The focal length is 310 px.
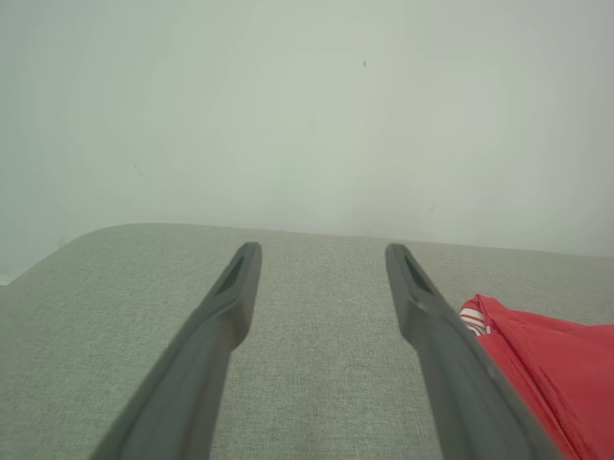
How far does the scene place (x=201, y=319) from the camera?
0.08 meters

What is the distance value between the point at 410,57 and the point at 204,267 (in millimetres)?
478

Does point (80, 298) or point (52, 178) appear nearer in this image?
point (80, 298)

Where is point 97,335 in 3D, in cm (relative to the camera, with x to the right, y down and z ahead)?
(-18.0, 9.0, 26.2)

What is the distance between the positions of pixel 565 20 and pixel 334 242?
541 mm

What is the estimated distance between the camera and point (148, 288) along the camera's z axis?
0.32 meters

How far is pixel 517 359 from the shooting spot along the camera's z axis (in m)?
0.23

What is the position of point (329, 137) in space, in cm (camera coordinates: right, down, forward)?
(4.2, -17.1, 58.4)

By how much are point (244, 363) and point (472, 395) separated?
21.2 cm

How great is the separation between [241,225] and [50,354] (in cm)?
43.1

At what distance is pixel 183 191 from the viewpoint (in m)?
0.62

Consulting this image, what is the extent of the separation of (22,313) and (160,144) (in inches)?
15.16

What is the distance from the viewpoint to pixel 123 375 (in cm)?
22.7

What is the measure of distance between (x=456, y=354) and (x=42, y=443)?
0.25 meters

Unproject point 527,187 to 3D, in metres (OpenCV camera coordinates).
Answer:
(0.447, -0.087, 0.617)

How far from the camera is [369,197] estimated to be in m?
0.63

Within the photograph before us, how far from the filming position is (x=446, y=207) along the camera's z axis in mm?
637

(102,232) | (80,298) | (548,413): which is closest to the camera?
(548,413)

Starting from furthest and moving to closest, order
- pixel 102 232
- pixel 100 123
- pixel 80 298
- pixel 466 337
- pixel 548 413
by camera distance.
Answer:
1. pixel 100 123
2. pixel 102 232
3. pixel 80 298
4. pixel 548 413
5. pixel 466 337

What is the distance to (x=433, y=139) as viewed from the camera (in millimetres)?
583

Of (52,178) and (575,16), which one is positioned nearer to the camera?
(575,16)

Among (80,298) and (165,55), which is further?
(165,55)

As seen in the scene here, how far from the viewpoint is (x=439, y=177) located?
2.007 feet
